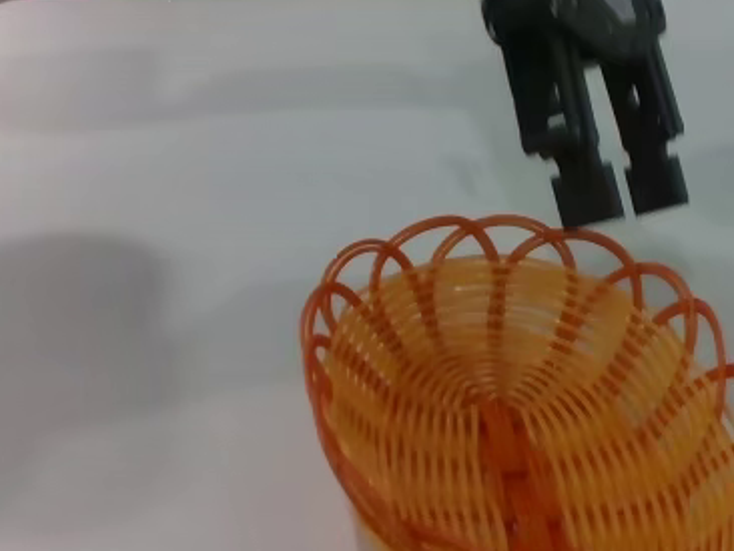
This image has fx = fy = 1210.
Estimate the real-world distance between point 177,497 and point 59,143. Approximately 11.1 inches.
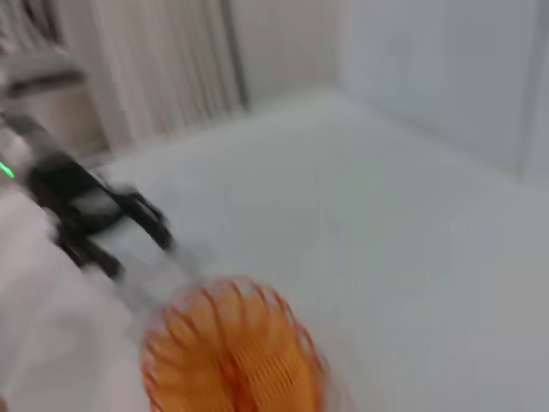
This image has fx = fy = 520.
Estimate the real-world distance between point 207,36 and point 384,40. Approximately 46.0 inches.
